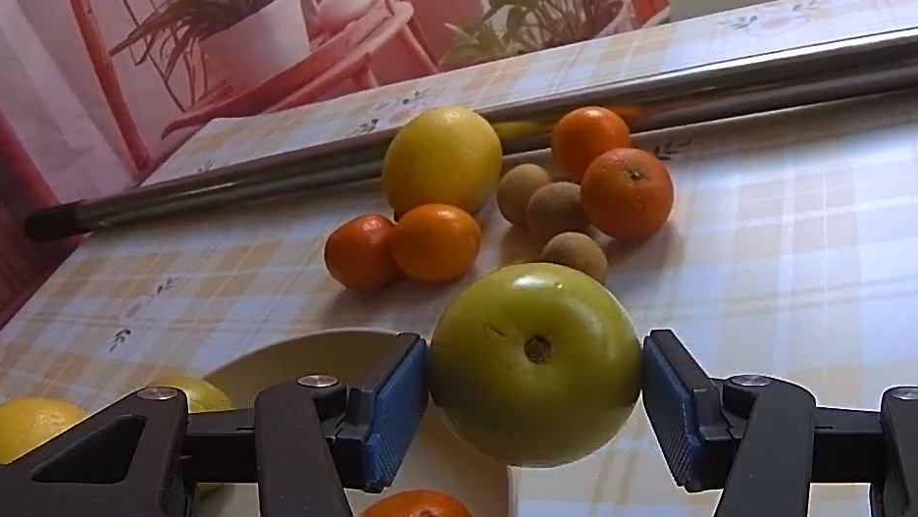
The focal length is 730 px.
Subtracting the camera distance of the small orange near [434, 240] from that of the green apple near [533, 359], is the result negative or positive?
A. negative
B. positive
A. negative
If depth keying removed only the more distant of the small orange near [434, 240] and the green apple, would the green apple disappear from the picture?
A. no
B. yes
A. no
